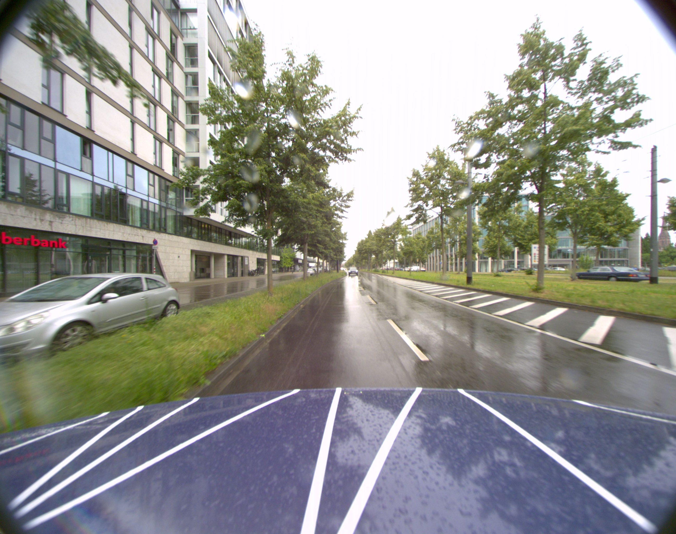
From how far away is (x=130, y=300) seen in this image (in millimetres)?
5526

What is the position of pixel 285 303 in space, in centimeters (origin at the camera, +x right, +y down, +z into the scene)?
(-208, 131, 913)

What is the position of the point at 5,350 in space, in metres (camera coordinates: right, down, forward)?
(-5.08, 1.23, 3.62)

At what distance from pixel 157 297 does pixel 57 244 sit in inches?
524

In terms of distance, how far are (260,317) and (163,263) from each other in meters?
20.2

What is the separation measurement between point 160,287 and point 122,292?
0.91m

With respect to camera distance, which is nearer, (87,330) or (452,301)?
(87,330)

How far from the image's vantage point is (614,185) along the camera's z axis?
18.8 meters

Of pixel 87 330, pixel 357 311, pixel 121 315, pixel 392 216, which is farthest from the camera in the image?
pixel 392 216

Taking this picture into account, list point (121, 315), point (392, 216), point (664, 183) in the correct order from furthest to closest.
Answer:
point (392, 216), point (664, 183), point (121, 315)

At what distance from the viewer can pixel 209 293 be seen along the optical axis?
15943mm

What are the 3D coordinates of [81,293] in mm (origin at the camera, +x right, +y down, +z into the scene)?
(-5927, 540, 5464)

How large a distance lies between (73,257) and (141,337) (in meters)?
17.3

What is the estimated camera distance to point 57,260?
14966 mm

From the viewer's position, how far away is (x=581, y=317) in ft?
23.5

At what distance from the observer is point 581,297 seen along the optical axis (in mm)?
10855

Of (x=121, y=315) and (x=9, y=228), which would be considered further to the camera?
(x=9, y=228)

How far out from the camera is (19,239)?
40.5 ft

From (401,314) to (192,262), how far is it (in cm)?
2675

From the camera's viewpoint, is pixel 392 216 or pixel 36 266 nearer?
pixel 36 266

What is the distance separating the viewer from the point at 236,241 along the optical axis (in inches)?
1442

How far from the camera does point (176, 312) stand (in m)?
7.08

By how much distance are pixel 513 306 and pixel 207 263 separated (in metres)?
35.2
